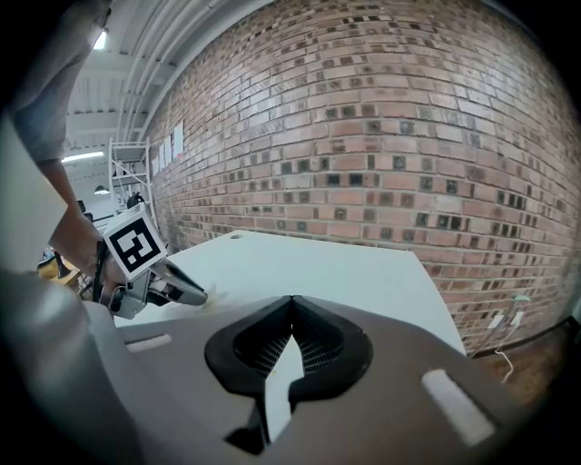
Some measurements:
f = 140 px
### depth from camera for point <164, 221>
About 141.7 cm from the camera.

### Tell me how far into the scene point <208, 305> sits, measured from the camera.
Maybe 22.5 cm.

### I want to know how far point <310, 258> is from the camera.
About 40.2 cm from the camera.

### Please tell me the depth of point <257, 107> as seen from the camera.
49.3 cm.

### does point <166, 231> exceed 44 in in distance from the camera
Yes.

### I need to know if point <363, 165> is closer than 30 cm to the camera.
No.

